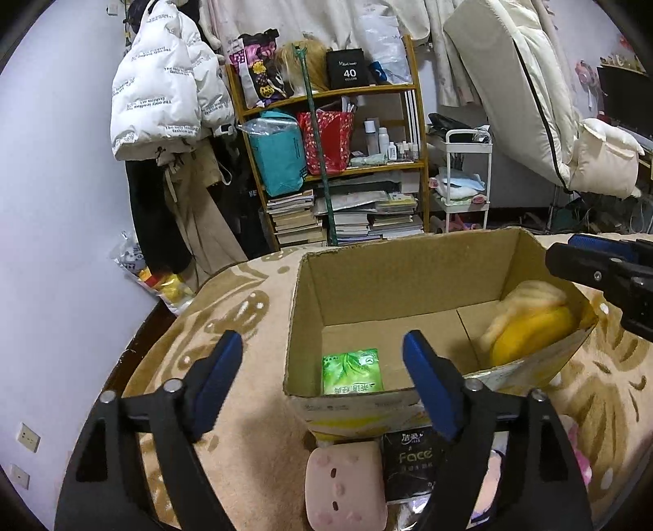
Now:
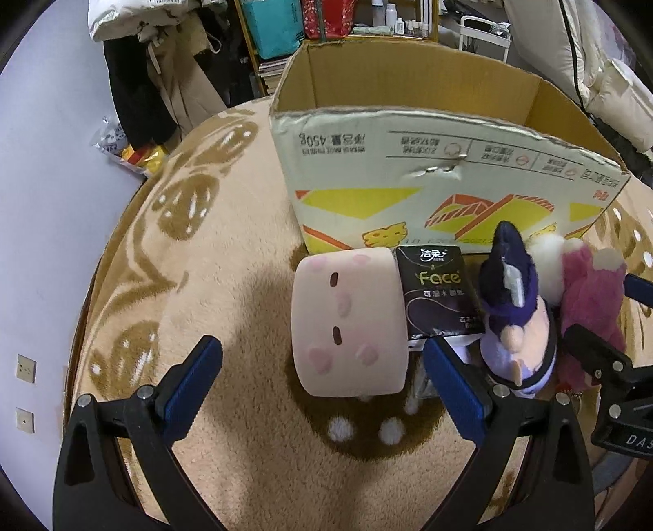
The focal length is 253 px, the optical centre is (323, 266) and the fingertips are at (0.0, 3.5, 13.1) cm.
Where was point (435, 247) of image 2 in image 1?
[414, 430]
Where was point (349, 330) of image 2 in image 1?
[343, 503]
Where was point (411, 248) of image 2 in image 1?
[394, 434]
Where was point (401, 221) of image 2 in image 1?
[383, 425]
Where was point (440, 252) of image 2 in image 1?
[418, 434]
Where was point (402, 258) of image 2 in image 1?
[386, 444]
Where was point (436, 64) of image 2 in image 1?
[422, 253]
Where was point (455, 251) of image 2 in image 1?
[430, 431]
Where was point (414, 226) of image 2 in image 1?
[395, 425]
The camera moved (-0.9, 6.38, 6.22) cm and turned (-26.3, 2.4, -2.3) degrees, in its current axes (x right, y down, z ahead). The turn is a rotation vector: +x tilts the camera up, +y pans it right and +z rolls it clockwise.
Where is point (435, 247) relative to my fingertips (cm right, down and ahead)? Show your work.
Same point in image 1: (414, 430)
Lens distortion: too large to triangulate
Estimated depth ~ 15.2 cm
Right of the camera ~ 7.3 cm
Down from the camera ~ -1.3 cm
Offset = (right, down, depth) - fingertips = (7.3, -1.3, 15.2) - (0.0, 3.5, 13.1) = (7.3, -4.8, 2.1) cm
Between the fingers? no
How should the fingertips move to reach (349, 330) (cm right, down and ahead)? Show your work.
Same point in image 1: (343, 503)
Lens distortion: too large to triangulate
Estimated depth ~ 10.4 cm
Right of the camera = (x - centre x) * depth / focal length = (349 - 323) * 10.4 / 253 = 1.1 cm
Down from the camera = (y - centre y) * depth / focal length = (330 - 266) * 10.4 / 253 = 2.6 cm
Offset = (right, down, depth) - fingertips = (1.1, 2.6, 10.4) - (0.0, 3.5, 13.1) = (1.1, -0.9, -2.7) cm
Between the fingers? maybe
